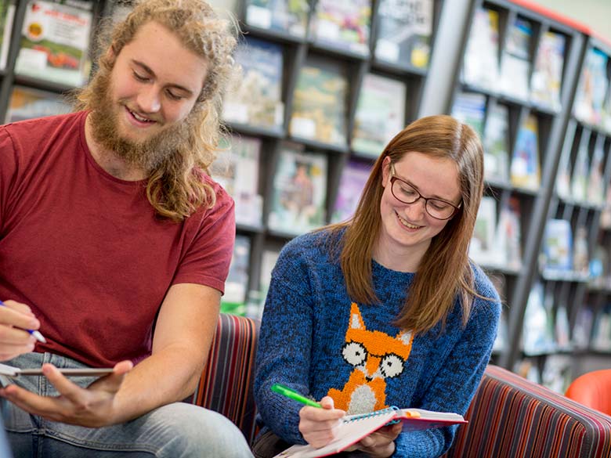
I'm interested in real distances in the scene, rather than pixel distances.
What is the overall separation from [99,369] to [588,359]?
215 inches

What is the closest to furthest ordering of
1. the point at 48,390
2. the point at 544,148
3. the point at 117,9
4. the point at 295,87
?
the point at 48,390 → the point at 117,9 → the point at 295,87 → the point at 544,148

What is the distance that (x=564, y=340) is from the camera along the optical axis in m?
5.04

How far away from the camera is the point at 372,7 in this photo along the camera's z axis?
375 cm

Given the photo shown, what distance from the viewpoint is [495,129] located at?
14.4 ft

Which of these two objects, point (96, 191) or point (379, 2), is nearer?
point (96, 191)

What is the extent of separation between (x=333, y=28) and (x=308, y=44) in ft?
0.50

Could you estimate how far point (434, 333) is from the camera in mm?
1936

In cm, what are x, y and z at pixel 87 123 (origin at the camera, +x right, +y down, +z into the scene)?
(-51, -25, 177)

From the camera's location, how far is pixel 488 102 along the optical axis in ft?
14.0

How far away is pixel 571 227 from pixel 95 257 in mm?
4062

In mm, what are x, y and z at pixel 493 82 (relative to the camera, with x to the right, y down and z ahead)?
(1038, -807, 4195)

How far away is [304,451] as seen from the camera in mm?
1652

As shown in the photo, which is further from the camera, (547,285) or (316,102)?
(547,285)

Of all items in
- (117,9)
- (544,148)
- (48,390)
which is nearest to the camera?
(48,390)

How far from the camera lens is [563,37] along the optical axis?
4.58 metres

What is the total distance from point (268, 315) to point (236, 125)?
1675 mm

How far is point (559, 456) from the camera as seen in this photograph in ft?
6.42

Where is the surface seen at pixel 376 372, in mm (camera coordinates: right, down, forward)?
(178, 359, 1905)

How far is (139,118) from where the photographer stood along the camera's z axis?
5.50 ft

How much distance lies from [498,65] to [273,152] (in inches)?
58.5

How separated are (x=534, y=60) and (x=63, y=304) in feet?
11.4
